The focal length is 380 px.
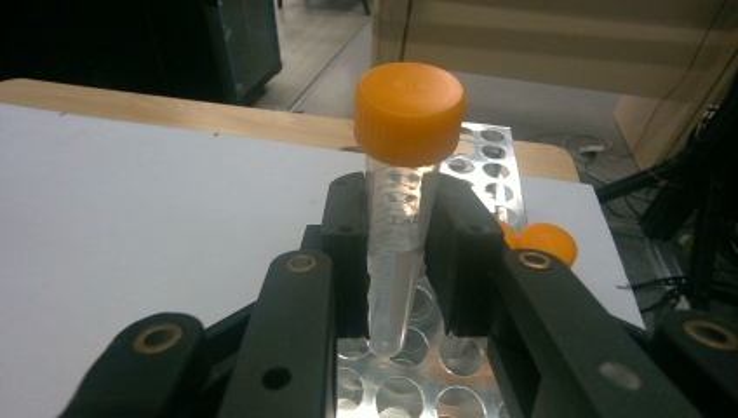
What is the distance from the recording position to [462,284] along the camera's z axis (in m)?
0.079

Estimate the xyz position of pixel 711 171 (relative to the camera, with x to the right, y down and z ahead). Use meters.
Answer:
(0.976, -0.106, 1.071)

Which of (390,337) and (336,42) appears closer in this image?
(390,337)

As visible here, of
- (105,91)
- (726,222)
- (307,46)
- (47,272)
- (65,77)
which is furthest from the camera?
(307,46)

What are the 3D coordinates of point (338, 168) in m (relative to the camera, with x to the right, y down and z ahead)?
(-0.030, -0.041, 0.379)

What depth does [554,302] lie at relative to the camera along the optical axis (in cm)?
6.1

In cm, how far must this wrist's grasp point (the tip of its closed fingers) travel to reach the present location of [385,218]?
3.1

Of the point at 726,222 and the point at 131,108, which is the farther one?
the point at 726,222

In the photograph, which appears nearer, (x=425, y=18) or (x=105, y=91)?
(x=105, y=91)

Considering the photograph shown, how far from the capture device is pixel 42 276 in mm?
275

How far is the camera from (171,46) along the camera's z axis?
1.364 m

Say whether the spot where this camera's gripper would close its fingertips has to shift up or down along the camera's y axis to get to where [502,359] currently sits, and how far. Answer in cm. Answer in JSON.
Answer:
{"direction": "down", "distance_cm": 2.3}

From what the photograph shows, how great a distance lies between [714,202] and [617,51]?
0.545 meters

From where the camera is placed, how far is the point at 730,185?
107.3 centimetres

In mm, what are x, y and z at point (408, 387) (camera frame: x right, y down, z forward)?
(16, 71, 150)

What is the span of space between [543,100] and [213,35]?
162.6 centimetres

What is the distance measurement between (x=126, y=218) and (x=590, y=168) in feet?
5.645

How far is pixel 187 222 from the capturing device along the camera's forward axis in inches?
12.60

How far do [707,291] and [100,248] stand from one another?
1.405 meters

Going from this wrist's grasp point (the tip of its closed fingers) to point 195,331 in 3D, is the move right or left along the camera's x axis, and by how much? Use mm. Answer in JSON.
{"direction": "left", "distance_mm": 36}

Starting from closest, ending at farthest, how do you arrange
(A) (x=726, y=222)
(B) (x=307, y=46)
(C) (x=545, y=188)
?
(C) (x=545, y=188)
(A) (x=726, y=222)
(B) (x=307, y=46)

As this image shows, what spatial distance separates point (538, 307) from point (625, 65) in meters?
1.507

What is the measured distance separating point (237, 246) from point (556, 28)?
4.374 feet

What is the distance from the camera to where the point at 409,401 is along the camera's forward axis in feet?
0.480

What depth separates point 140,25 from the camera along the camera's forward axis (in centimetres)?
129.6

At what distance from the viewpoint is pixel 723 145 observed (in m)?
1.000

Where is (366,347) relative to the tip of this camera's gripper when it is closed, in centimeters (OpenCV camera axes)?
(-1.0, 5.3, 5.0)
